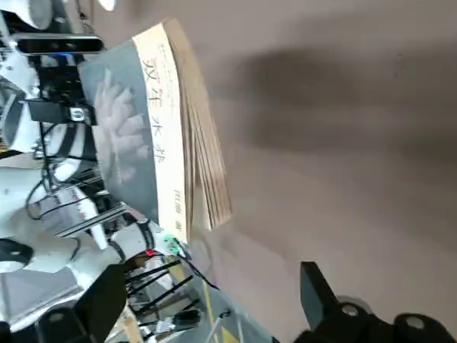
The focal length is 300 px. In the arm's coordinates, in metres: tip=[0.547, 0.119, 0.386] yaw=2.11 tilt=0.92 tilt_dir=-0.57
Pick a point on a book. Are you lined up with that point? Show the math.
Book: at (155, 127)
Where the gripper would land if lowered straight down: (454, 110)
Offset right in the image ≈ -0.153 m
Offset up in the image ≈ 0.018 m, after correcting for the viewing angle (in raw pixels, the point is below the landing spot)
Image right, in the arm's axes = (cos(yaw), sin(yaw)) = (cos(2.11), sin(2.11)) = (-0.513, 0.858)
Image up, in the arm's axes = (-sin(yaw), cos(yaw)) = (-0.858, -0.513)
Move = offset right · image right + offset up · image up = -0.153 · (-0.513, 0.858) + 0.018 · (-0.858, -0.513) = (0.063, -0.141) m
Target = tip + move = (0.547, 0.119) + (0.063, -0.141) = (0.610, -0.022) m
Distance to move = √(0.063² + (-0.141)²) = 0.154 m
Lined up (within 0.02 m)? 0.154 ≥ 0.02, so no
